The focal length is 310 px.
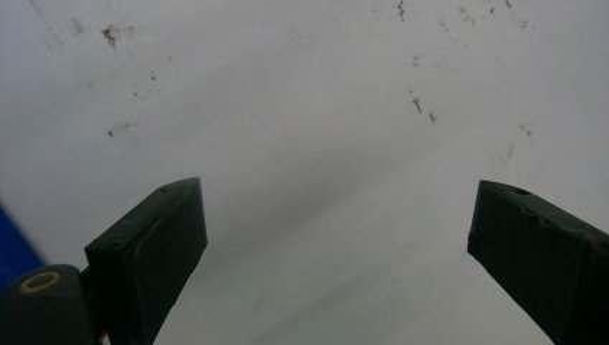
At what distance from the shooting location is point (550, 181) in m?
0.16

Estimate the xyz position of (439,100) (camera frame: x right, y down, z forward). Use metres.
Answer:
(0.067, -0.036, 0.154)

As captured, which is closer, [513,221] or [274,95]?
[513,221]

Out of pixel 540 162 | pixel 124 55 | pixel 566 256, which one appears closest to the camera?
pixel 566 256

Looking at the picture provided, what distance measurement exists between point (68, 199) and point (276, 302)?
0.11m

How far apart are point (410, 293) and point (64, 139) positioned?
18.3 cm

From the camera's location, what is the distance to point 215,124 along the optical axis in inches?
5.74

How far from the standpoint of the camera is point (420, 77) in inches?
5.99

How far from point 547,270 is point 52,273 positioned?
0.336ft

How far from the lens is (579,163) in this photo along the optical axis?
0.17m

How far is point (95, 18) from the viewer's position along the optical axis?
137mm

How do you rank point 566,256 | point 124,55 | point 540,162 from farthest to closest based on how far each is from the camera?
point 540,162
point 124,55
point 566,256

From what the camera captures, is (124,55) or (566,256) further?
(124,55)

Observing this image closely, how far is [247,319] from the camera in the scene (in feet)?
0.51

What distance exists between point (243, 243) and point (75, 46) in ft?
0.38

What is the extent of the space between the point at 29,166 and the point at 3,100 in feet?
0.10

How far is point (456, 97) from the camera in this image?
155 mm

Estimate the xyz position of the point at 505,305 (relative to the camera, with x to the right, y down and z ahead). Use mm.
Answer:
(109, 72, 169)

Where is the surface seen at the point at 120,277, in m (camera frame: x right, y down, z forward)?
(-0.036, 0.020, 0.060)

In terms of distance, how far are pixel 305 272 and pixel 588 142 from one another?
0.539 feet

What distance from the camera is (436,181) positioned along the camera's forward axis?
0.519ft

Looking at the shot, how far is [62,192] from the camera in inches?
5.61
